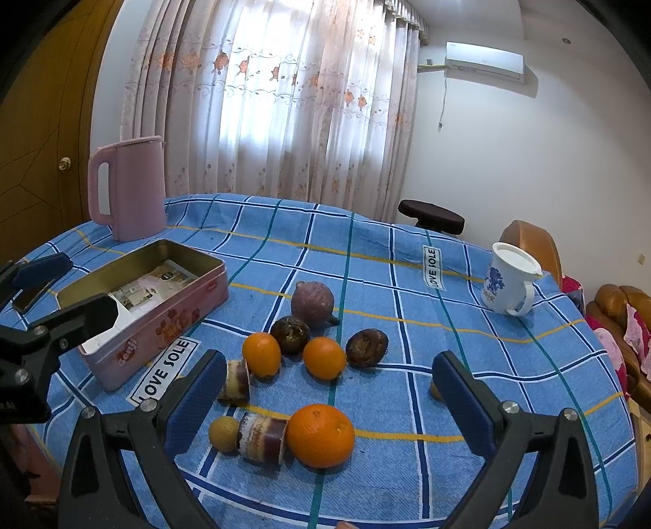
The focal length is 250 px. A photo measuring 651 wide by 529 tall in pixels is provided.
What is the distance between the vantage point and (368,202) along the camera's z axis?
2135 millimetres

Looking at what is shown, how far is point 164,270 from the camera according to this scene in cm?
32.0

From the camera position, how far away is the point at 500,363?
243 millimetres

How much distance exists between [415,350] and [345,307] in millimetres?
104

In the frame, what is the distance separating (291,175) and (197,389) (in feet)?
4.977

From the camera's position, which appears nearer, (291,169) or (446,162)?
(291,169)

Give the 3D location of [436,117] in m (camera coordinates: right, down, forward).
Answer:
(1.093, -1.641, 1.958)

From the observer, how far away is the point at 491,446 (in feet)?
0.166

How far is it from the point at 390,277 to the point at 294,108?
134.3 centimetres

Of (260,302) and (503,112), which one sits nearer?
(260,302)

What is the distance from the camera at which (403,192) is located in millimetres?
2463

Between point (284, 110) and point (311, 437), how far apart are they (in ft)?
4.969

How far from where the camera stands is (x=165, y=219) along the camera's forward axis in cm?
47.8

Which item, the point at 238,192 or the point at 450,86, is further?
the point at 450,86

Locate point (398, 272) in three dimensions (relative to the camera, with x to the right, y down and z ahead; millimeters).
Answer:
(119, -14, 414)

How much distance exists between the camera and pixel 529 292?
0.287m

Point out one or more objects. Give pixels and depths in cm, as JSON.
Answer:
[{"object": "purple round fruit", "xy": [312, 305], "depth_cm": 25.0}, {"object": "large orange", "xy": [320, 434], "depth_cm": 13.1}, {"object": "pink tin box", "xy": [163, 309], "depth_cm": 20.0}, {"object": "small tan fruit", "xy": [223, 433], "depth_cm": 13.2}]

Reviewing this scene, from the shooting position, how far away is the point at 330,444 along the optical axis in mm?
129
